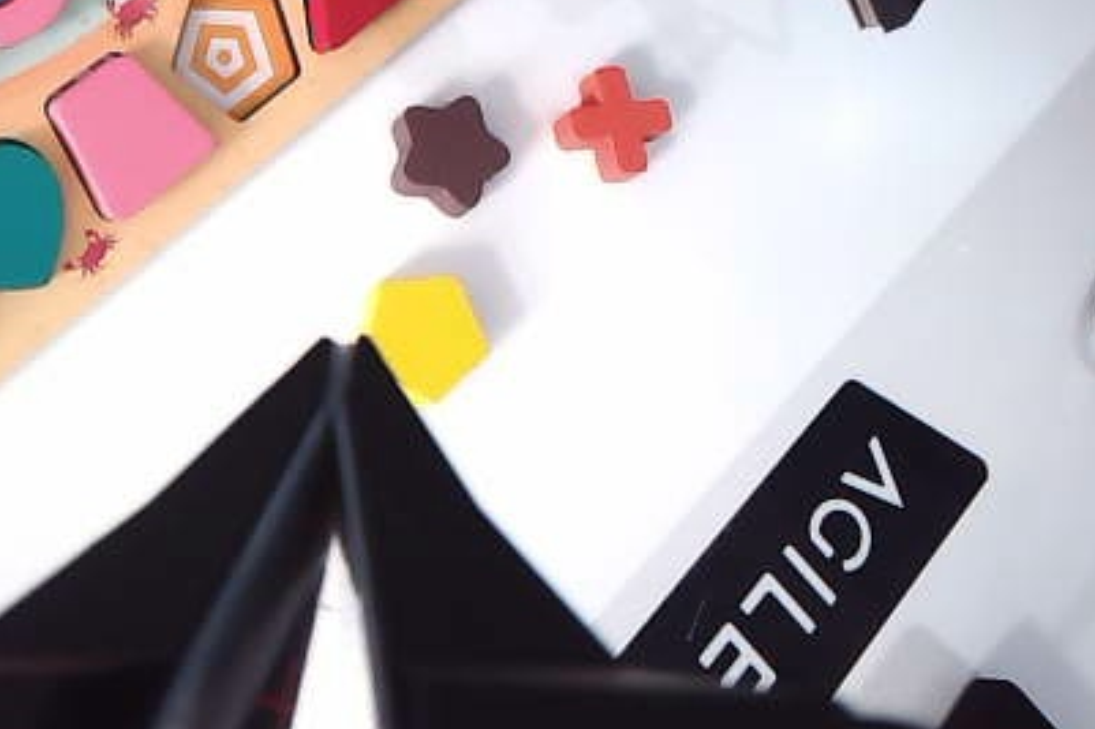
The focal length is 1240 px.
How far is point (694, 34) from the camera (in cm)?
37.4
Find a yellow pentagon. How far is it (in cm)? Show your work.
Position in the image: (427, 329)
Edges: (391, 278), (464, 377)
Size in the image = sqrt((464 - 391)^2 + (377 - 278)^2) = 123 px
Actual size ≈ 3.0 cm
Distance from the camera = focal length * actual size / size in the image = 1240 * 3.0 / 123 = 30.2 cm
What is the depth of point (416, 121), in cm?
31.7
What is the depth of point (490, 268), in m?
0.330
